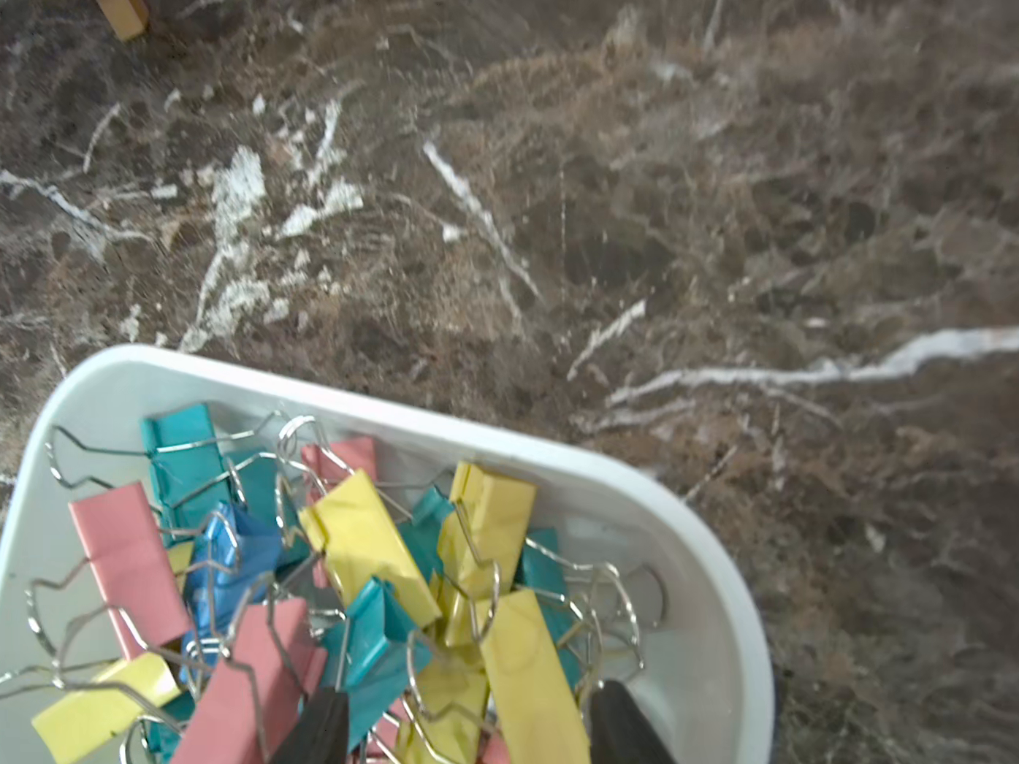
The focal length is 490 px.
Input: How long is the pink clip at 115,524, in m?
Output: 0.050 m
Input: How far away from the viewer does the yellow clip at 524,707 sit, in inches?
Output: 4.5 in
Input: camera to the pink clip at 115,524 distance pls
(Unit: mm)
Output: 155 mm
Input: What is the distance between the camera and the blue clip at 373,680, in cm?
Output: 13.7 cm
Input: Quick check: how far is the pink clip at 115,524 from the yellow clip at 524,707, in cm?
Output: 13.4 cm
